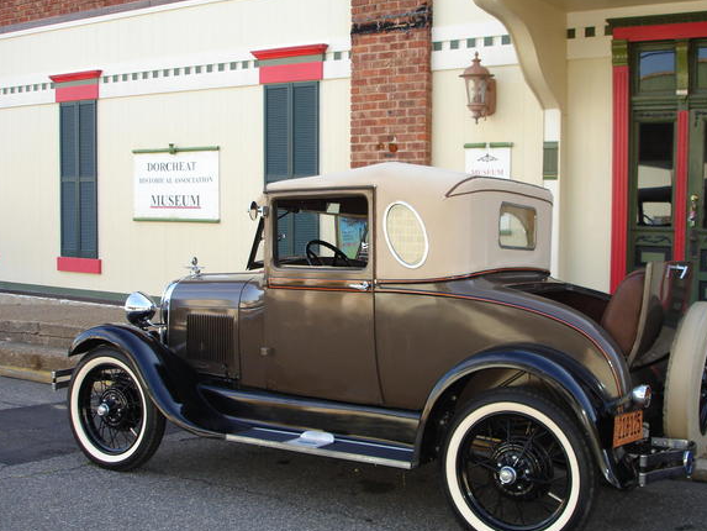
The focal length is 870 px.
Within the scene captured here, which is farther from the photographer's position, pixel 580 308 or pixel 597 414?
pixel 580 308

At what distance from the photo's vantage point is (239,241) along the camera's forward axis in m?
9.74

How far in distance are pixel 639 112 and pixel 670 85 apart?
33 cm

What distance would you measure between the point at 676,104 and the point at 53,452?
5646 mm

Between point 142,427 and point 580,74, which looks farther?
point 580,74

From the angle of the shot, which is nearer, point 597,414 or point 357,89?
point 597,414

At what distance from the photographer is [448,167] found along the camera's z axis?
827 centimetres

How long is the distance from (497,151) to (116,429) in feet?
14.6

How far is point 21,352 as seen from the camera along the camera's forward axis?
855 centimetres

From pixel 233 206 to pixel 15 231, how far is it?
413 cm

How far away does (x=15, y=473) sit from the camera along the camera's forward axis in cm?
510

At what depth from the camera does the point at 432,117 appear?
8.43 m

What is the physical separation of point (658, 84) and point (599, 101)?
0.51m

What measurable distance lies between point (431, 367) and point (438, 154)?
4.32 m

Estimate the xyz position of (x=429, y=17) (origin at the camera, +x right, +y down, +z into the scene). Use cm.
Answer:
(73, -237, 829)

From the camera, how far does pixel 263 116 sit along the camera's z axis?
9.52m

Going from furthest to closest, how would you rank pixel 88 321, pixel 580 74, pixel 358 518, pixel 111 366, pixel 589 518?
pixel 88 321 → pixel 580 74 → pixel 111 366 → pixel 358 518 → pixel 589 518

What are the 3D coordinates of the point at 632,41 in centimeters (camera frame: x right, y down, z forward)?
(241, -193, 744)

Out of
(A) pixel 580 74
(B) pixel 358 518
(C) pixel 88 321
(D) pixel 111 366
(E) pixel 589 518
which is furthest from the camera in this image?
(C) pixel 88 321

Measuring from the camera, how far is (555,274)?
7798mm

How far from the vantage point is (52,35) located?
37.5ft

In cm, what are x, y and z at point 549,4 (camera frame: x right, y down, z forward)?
(167, -223, 736)

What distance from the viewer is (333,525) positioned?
4.29m
